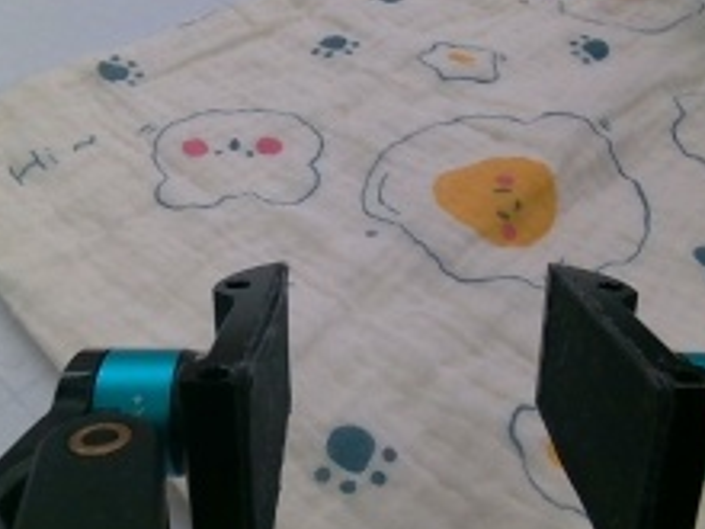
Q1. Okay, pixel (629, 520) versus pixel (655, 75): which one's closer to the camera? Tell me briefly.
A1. Of the two, pixel (629, 520) and pixel (655, 75), the one nearest the camera is pixel (629, 520).

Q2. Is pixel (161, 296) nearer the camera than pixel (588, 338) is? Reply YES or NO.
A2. NO

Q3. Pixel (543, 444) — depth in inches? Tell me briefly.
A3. Seen from the camera, pixel (543, 444) lies at a depth of 6.0 in.

